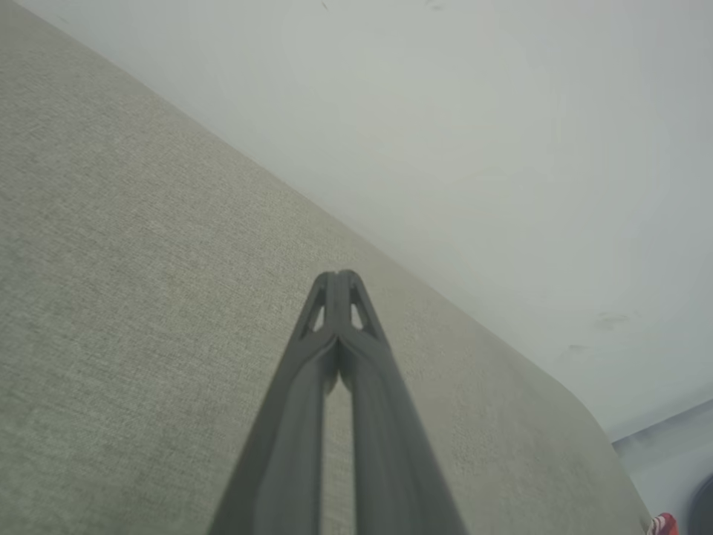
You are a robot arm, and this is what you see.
Camera-wise, the surface at (77, 145) or the surface at (496, 23), which is closer? the surface at (77, 145)
Camera-wise, the surface at (523, 194) or the surface at (275, 38), which is closer? the surface at (275, 38)
Camera-wise, the surface at (542, 506) or the surface at (519, 73), which is closer? the surface at (542, 506)
If you stretched a string from the surface at (275, 38) straight to the surface at (396, 328), how long would it be? (in centimeters) 41.7 cm
What distance separates the surface at (496, 23) from the surface at (519, 73)? (in centimeters) 7.6 cm
Checking: how far is the surface at (396, 328) from my camera right now? (in centimeters) 34.4 cm
